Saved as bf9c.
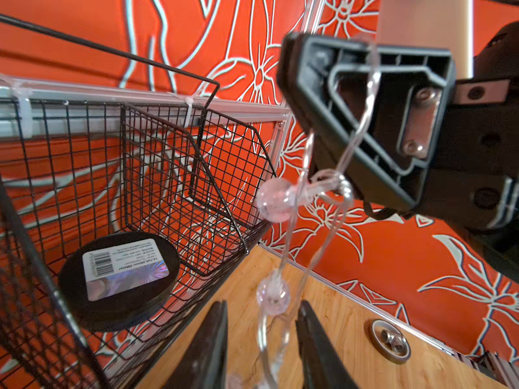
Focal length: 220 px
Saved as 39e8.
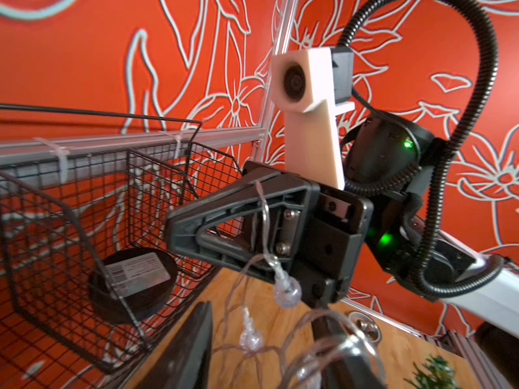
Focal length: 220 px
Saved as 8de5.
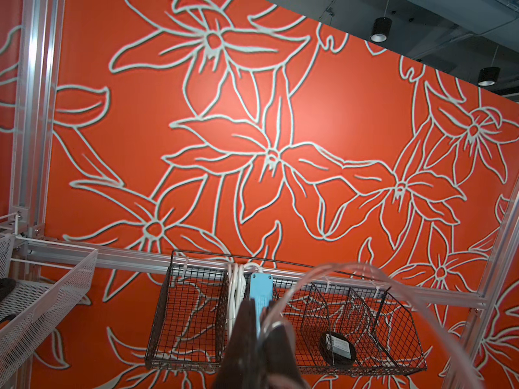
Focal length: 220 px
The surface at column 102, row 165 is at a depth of 0.419m.
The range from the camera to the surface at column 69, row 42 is 0.368m.
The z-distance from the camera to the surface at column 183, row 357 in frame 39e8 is 0.068m.
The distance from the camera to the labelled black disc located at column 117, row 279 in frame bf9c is 0.169m.
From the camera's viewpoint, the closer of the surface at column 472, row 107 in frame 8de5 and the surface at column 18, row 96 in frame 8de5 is the surface at column 18, row 96 in frame 8de5.
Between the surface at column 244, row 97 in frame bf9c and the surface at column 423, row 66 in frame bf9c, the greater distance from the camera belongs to the surface at column 244, row 97 in frame bf9c.
